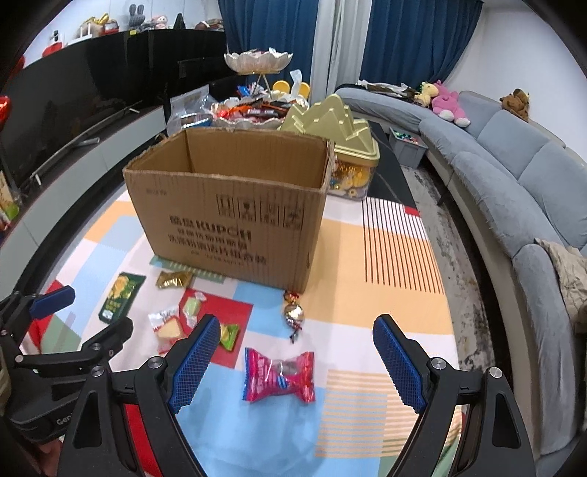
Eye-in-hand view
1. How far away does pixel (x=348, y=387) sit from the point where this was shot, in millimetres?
Around 207 mm.
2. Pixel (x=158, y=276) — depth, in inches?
Around 11.0 in.
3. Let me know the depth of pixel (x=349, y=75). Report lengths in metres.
Around 1.840 m.
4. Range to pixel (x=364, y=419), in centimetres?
Around 18.3 cm.
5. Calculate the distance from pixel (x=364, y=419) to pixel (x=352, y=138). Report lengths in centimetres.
Around 40.8 cm.
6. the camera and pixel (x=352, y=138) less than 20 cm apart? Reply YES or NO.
NO.
